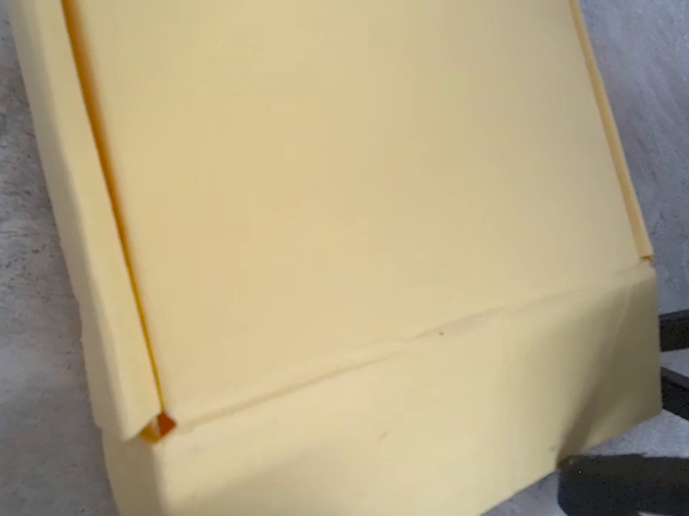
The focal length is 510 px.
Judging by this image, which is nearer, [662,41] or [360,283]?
[360,283]

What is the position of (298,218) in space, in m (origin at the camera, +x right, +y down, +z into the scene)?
(-0.010, -0.007, 0.096)

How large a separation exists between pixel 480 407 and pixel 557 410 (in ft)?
0.098

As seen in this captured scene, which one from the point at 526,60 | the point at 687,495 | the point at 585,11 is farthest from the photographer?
the point at 585,11

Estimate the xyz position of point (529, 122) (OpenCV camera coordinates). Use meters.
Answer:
(0.046, -0.033, 0.148)

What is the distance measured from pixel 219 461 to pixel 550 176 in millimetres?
113

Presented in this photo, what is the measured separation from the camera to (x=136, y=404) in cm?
7.2

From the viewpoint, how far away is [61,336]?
0.103 meters

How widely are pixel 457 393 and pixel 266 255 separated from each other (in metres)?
0.053

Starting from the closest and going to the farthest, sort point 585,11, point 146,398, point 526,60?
point 146,398 < point 526,60 < point 585,11

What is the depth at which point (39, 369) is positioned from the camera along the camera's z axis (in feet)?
0.323

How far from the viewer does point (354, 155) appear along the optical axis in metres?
0.109

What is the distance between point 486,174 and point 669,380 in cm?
10.0

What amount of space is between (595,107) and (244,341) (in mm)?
133

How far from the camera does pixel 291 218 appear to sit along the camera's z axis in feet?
0.314

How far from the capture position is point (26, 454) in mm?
93

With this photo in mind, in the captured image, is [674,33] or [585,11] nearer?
[585,11]

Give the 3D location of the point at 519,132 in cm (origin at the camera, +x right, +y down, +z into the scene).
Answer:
(4.3, -3.0, 14.5)

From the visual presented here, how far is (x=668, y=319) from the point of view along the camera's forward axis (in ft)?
0.579

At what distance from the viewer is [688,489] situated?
0.392 ft

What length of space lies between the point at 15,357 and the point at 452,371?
0.307ft

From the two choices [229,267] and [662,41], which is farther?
[662,41]

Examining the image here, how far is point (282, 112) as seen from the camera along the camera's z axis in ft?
0.326
